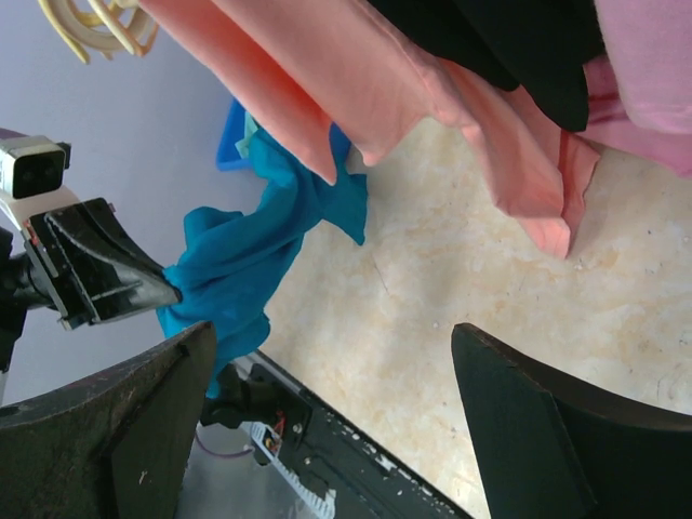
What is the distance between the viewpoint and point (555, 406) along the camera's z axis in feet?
0.254

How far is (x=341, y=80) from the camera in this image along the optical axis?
9.37 inches

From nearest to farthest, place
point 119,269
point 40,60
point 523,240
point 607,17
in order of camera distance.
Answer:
point 607,17, point 119,269, point 523,240, point 40,60

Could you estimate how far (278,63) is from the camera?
0.217 meters

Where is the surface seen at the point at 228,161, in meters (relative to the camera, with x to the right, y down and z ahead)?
(-0.226, -0.196, 0.816)

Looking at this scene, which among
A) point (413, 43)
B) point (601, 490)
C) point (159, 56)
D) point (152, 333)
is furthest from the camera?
point (152, 333)

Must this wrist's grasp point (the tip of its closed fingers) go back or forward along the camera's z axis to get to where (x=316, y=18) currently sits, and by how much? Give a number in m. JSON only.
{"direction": "forward", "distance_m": 0.059}

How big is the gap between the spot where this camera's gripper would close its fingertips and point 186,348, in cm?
5.2

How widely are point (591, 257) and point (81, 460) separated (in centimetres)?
42.2

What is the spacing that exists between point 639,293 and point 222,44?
36.7 centimetres

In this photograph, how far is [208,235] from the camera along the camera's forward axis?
0.340 meters

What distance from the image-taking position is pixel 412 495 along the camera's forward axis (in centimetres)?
47.3

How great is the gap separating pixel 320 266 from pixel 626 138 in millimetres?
467

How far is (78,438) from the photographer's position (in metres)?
0.069

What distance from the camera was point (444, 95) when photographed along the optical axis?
24.3 cm

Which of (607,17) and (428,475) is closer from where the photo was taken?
(607,17)

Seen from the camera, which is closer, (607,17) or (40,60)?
(607,17)

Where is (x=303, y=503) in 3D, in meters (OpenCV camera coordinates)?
(-0.061, 0.344, 0.602)

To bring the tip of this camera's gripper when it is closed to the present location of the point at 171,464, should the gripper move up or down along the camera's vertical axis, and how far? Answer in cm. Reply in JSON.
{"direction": "down", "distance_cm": 3.1}

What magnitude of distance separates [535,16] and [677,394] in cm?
29.6

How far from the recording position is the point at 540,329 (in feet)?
1.346

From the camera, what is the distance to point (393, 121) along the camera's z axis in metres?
0.281

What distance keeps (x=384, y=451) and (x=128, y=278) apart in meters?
0.361

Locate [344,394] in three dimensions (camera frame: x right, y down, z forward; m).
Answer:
(-0.002, 0.185, 0.599)

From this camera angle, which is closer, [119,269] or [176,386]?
[176,386]

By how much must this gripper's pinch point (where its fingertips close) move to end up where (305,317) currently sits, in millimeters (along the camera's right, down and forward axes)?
(-65, 71, 565)

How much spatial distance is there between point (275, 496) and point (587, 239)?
57.5 cm
